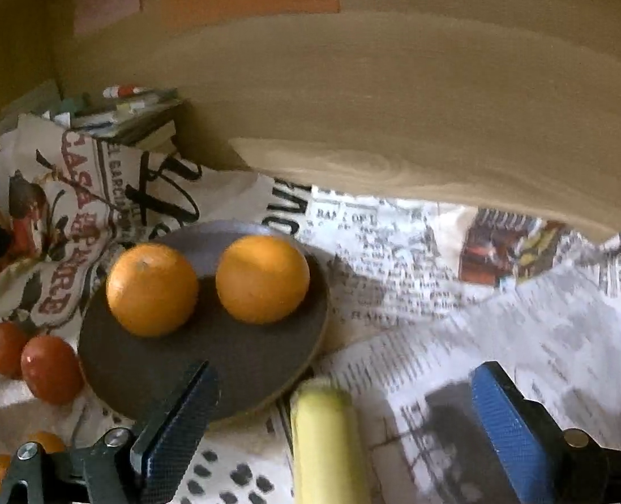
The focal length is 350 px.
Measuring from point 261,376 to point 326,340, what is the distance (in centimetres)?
5.4

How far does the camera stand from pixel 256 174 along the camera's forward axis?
1.204 ft

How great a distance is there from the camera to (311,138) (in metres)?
0.338

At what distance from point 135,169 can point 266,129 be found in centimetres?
14.0

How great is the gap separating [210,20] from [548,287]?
1.367 feet

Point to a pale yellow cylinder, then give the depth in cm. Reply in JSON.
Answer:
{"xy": [335, 489], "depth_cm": 12.9}

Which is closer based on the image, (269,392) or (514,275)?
(269,392)

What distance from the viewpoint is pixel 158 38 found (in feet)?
1.048

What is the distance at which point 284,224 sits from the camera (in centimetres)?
35.7

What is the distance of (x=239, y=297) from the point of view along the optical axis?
214 mm

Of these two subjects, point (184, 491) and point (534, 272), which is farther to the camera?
point (534, 272)

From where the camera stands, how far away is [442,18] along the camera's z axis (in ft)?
0.724

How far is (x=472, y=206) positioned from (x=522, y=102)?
0.379ft

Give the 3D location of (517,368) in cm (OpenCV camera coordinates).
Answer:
(13.8, 7.7, 19.6)

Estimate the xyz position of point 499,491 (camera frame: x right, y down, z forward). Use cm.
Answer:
(10.1, 13.1, 13.7)

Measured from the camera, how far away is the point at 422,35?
0.237m

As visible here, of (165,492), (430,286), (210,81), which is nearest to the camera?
(165,492)

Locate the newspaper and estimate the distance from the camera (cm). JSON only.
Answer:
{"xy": [553, 341], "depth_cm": 21.4}

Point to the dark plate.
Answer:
(219,358)

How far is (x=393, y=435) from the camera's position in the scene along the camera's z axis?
6.93 inches
